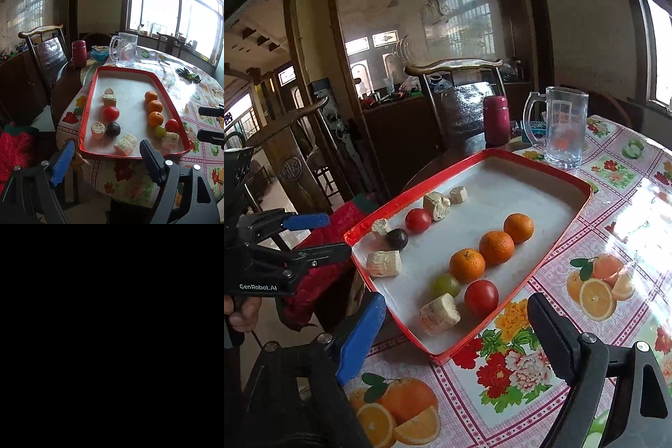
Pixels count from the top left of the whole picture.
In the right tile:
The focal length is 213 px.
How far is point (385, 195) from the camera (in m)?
1.299
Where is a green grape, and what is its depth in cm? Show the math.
Location: (446, 284)
Opposite edges: (430, 286), (460, 285)
Size in pixels = sqrt((460 - 430)^2 + (286 - 285)^2) = 30 px
Physical size: about 2.9 cm
Depth = focal length * physical size / size in pixels = 213 * 2.9 / 30 = 20.6 cm
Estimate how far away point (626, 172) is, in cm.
31.4
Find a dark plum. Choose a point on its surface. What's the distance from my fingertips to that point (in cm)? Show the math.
Where the fingertips would meet: at (457, 295), depth: about 12.9 cm
Dark plum: at (396, 239), depth: about 24.5 cm
Forward = object depth - fingertip depth = 24.5 - 12.9 = 11.6 cm
Right of the fingertips: about -7.0 cm
Down from the fingertips: about -3.4 cm
Total distance = sqrt(forward^2 + right^2 + down^2) = sqrt(11.6^2 + (-7.0)^2 + (-3.4)^2) = 14.0 cm
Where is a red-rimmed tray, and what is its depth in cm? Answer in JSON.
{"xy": [541, 215], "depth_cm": 26.8}
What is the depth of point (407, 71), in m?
0.538
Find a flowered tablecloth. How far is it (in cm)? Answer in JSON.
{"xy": [622, 275], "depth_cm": 18.5}
